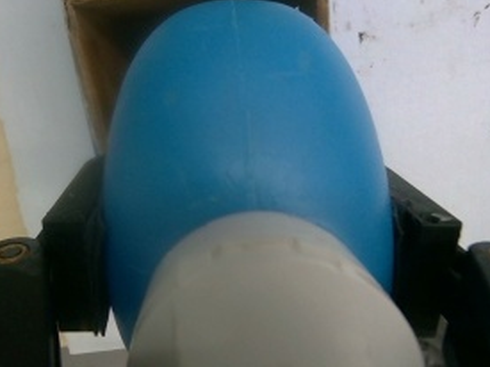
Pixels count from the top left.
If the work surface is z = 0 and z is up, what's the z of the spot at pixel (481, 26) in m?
0.000 m
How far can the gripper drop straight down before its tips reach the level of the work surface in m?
0.222 m
